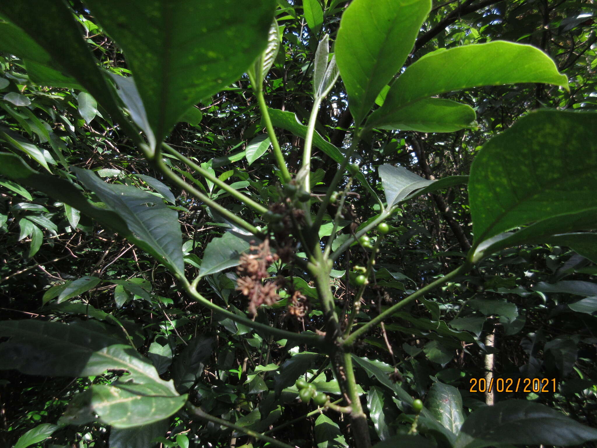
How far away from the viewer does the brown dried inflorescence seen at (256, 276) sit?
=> 7.7 in
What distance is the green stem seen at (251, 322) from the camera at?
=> 8.3 in
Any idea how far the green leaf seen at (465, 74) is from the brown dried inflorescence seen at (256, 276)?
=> 7.4 in
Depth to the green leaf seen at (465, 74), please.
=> 9.8 in
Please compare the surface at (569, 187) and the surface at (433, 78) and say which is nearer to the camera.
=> The surface at (569, 187)
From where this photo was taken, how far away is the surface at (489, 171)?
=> 8.8 in
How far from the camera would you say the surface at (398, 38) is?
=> 9.3 in
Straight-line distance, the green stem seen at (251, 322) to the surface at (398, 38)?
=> 7.6 in
